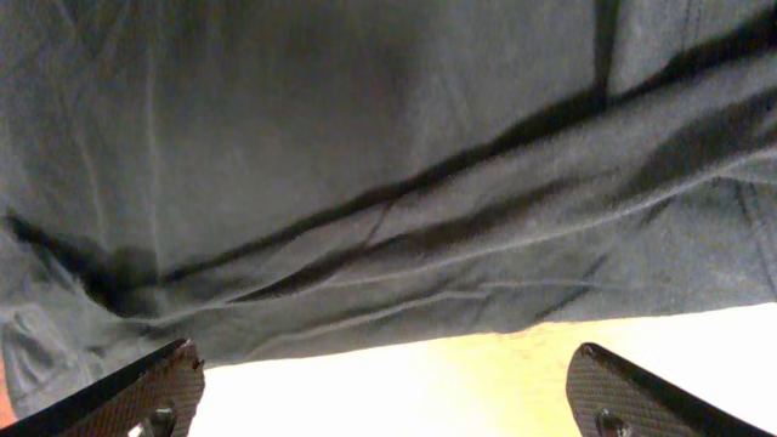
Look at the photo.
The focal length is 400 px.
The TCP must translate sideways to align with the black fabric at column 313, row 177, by 41 mm to the left.
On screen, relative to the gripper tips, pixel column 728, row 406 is lower.
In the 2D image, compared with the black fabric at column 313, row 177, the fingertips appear lower.
